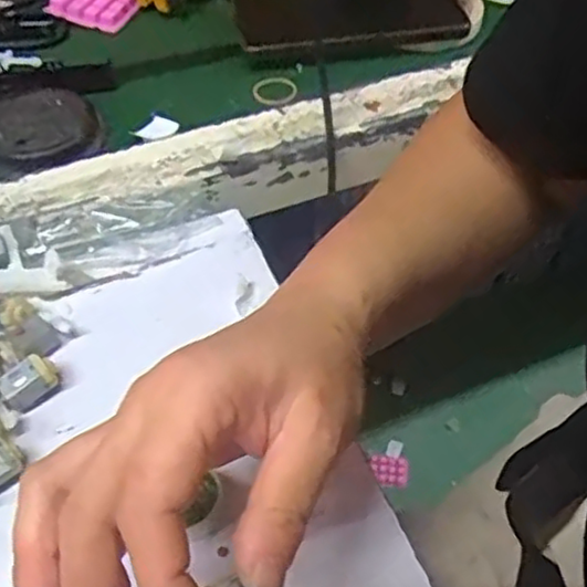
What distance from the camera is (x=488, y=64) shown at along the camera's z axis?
376mm

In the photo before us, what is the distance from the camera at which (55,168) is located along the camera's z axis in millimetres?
475

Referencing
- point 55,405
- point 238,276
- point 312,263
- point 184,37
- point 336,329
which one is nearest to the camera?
point 336,329

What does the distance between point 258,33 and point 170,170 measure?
20.0 centimetres

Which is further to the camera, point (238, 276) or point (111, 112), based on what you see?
point (111, 112)

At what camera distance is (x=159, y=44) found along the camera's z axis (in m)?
0.600

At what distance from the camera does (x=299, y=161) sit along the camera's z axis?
1.617 feet

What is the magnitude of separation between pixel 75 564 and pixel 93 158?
1.039 feet

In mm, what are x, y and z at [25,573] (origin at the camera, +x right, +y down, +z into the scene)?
(-83, 87, 229)

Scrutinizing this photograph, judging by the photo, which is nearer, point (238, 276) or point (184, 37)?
point (238, 276)

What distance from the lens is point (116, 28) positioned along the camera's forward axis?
61.6 cm

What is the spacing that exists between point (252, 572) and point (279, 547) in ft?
0.036

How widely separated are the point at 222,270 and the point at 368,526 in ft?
0.587

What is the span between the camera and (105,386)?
392 millimetres

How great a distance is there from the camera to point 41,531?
9.23 inches

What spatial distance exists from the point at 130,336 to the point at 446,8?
0.424m

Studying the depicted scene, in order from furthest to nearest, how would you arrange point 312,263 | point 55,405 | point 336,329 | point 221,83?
1. point 221,83
2. point 55,405
3. point 312,263
4. point 336,329

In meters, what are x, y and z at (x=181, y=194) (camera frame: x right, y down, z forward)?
(-0.067, -0.059, 0.460)

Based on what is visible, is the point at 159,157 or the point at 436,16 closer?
the point at 159,157

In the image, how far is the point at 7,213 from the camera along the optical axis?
449 mm

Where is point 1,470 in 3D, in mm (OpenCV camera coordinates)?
(-133, 81, 342)

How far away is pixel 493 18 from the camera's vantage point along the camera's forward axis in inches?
23.58

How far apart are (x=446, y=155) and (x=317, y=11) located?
31.3 centimetres
